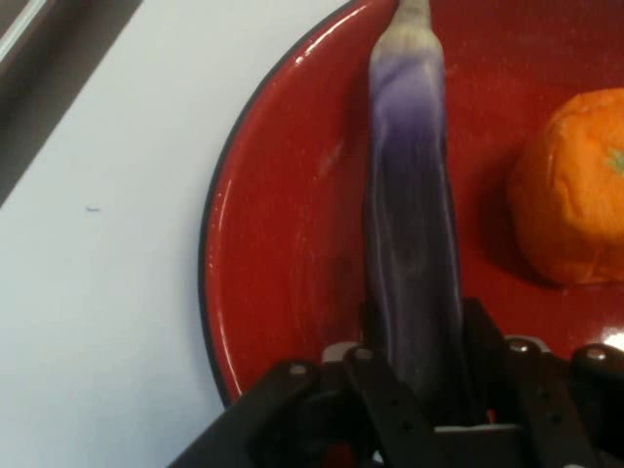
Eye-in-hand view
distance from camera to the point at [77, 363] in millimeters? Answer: 240
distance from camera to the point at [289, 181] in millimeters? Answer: 239
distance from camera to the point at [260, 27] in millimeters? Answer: 279
